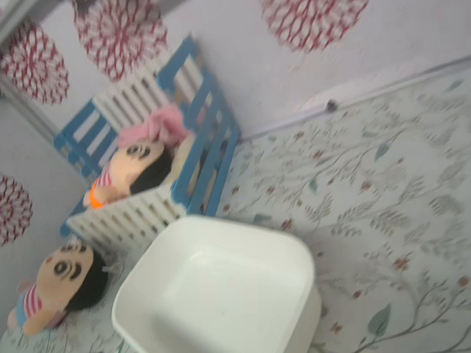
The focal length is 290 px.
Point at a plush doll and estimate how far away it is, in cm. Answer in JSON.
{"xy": [73, 278], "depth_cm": 47.3}
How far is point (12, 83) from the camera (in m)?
0.774
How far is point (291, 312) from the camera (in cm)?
30.8
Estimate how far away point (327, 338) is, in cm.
27.6
